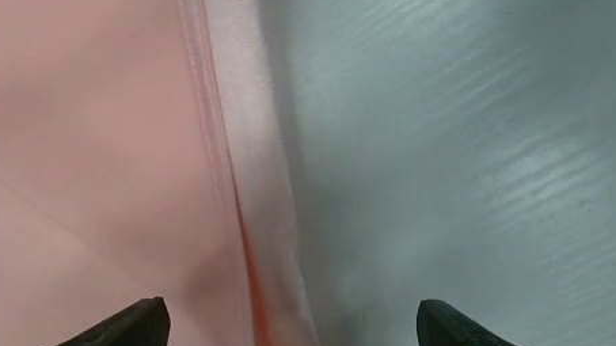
1. Should the end effector go left or right so it's aligned with the pink cloth at (x=80, y=159)?
1) right 2) left
2) left
2. How much does the wrist need to advance for the fingertips to be even with the pink cloth at (x=80, y=159)?
1) 13 mm 2) 52 mm 3) 102 mm 4) 26 mm
2) 52 mm
